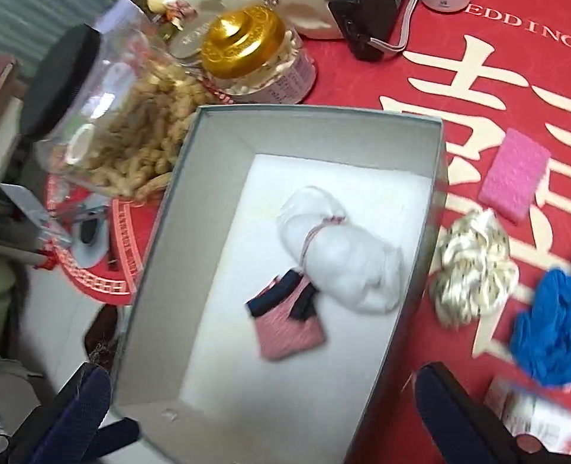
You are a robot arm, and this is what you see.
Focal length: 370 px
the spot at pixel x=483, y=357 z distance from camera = 23.8 centimeters
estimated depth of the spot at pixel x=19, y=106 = 90.2 centimeters
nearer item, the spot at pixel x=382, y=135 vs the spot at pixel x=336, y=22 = The spot at pixel x=382, y=135
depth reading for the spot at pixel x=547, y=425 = 13.4 centimeters
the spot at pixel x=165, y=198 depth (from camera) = 28.6 centimeters
